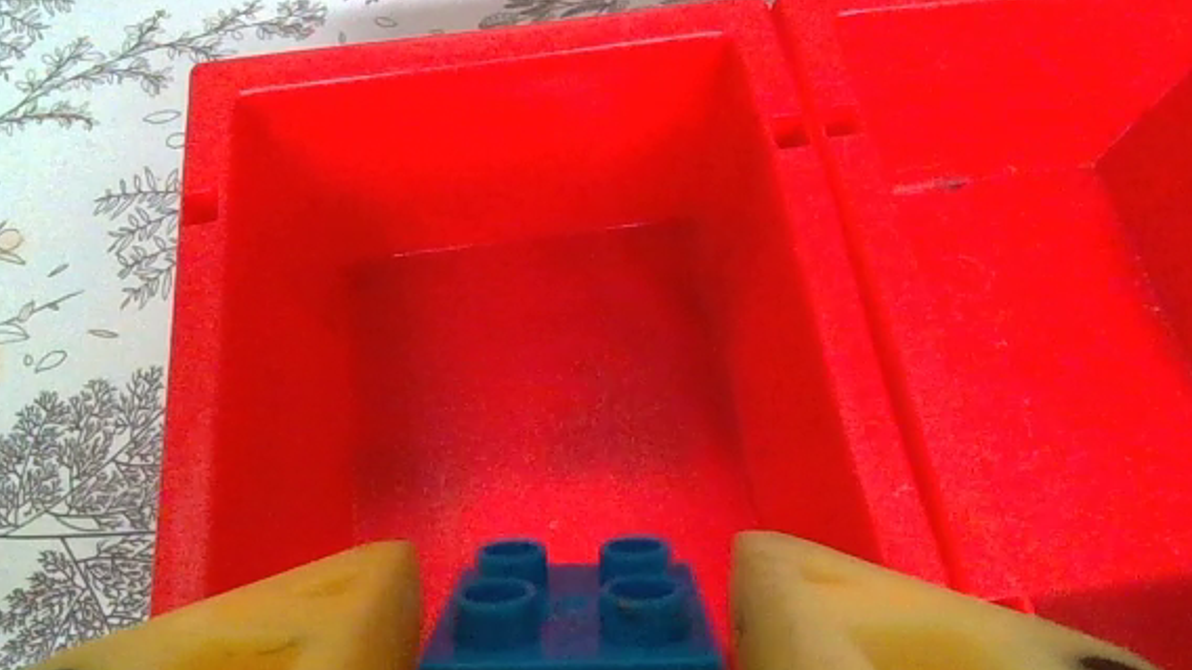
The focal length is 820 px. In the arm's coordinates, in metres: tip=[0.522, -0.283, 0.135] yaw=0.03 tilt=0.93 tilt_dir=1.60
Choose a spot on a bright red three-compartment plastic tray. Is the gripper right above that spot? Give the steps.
Bright red three-compartment plastic tray: at (492, 68)
Where the gripper would land: (576, 578)
Error right in the image ≈ -0.016 m
Error up in the image ≈ 0.102 m
Image right, in the arm's axes = (cos(yaw), sin(yaw)) = (cos(0.03), sin(0.03)) = (1.000, 0.030)
Image up, in the arm's axes = (-sin(yaw), cos(yaw)) = (-0.030, 1.000)
Move = error right · image right + error up · image up = -0.016 · (1.000, 0.030) + 0.102 · (-0.030, 1.000) = (-0.019, 0.102) m
Goal = tip + move = (0.522, -0.283) + (-0.019, 0.102) = (0.503, -0.181) m
Distance to move = √((-0.019)² + 0.102²) = 0.104 m
Lined up (within 0.02 m)? 0.104 ≥ 0.02, so no
